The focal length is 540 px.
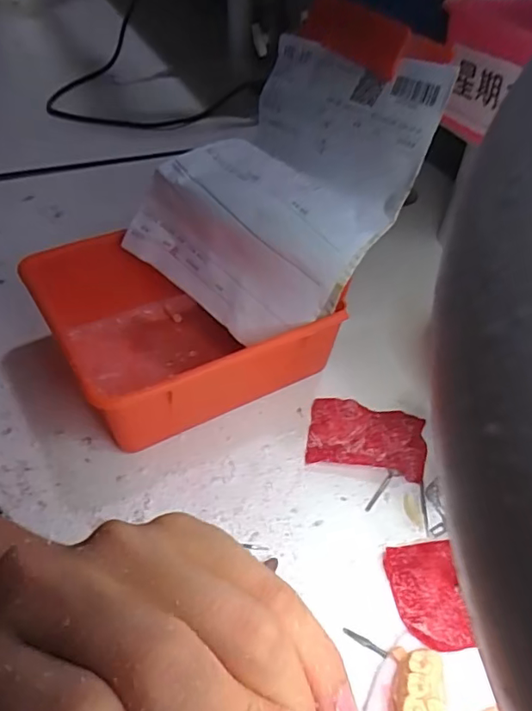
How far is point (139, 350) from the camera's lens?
1.348 ft

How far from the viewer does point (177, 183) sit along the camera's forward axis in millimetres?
361

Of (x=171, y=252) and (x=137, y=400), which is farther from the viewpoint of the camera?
(x=171, y=252)

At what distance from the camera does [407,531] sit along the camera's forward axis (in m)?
0.31

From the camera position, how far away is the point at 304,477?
0.33 m

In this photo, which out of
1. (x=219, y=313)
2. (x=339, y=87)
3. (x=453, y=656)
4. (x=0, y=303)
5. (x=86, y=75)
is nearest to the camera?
(x=453, y=656)

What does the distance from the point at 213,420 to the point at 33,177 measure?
380mm

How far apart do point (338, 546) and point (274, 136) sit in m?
0.28

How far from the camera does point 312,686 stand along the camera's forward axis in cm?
12.6

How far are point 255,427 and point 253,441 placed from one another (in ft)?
0.04

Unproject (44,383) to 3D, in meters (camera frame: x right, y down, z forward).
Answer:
(-0.154, 0.021, 0.376)

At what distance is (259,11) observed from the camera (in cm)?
73.2

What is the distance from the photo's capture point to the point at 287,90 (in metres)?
0.37

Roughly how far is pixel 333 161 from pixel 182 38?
0.67 metres

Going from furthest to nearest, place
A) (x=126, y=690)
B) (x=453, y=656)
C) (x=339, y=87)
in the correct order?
(x=339, y=87) → (x=453, y=656) → (x=126, y=690)

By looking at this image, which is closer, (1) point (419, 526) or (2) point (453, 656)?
(2) point (453, 656)

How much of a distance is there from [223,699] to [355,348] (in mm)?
339

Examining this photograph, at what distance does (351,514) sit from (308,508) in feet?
0.09

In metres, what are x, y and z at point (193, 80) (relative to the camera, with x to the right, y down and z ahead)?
(-0.123, -0.464, 0.966)

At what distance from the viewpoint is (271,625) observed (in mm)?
119

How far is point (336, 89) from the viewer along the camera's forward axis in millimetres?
343

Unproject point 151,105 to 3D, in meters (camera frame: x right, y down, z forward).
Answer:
(-0.160, -0.348, 0.794)

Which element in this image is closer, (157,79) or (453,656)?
(453,656)
